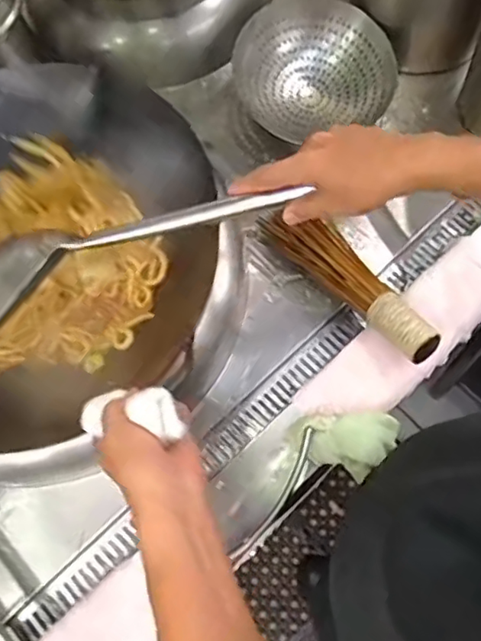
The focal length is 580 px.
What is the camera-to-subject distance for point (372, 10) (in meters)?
0.902

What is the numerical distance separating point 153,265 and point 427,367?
37.4 centimetres

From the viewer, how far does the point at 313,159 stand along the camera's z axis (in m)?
0.475

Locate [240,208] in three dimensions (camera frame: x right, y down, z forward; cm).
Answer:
(0.2, -10.0, 52.1)

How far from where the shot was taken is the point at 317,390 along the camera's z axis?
0.711 metres

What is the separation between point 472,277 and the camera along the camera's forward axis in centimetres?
75.2

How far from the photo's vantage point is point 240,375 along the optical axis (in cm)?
79.0

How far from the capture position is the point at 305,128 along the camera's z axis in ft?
2.960

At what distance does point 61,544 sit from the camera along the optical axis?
0.729 meters

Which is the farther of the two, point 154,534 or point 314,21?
point 314,21

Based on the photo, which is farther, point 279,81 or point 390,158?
point 279,81

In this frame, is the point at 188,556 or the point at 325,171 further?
the point at 325,171

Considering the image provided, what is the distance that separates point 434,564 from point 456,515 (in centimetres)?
2.9

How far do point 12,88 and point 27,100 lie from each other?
2.0cm

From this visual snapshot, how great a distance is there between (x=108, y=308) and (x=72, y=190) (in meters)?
0.135

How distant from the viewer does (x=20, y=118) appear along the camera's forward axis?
29.56 inches

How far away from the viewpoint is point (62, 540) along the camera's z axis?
28.74 inches

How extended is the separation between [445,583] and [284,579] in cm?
120.9

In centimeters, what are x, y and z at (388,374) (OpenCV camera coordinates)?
(18.6, 6.8, 70.6)

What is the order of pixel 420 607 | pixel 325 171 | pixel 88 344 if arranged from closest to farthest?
1. pixel 420 607
2. pixel 325 171
3. pixel 88 344

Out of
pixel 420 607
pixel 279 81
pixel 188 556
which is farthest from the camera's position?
pixel 279 81

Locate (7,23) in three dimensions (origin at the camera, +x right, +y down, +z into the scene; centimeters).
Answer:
(-33.6, -43.4, 89.4)

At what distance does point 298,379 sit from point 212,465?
16.1 centimetres
